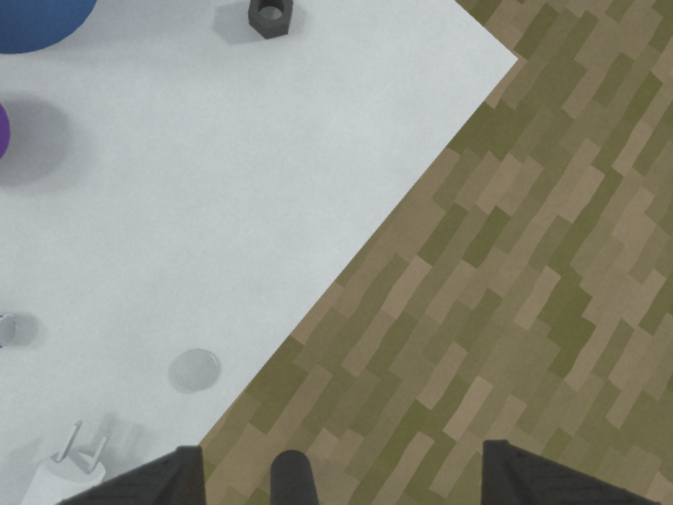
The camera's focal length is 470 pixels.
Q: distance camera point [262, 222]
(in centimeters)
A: 22.1 centimeters.
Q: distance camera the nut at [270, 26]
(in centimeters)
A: 21.7 centimeters.
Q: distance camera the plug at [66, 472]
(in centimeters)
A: 18.2 centimeters.
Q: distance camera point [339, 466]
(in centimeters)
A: 104.0 centimeters.
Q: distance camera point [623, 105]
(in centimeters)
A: 120.3 centimeters.
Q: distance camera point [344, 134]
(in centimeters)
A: 22.9 centimeters.
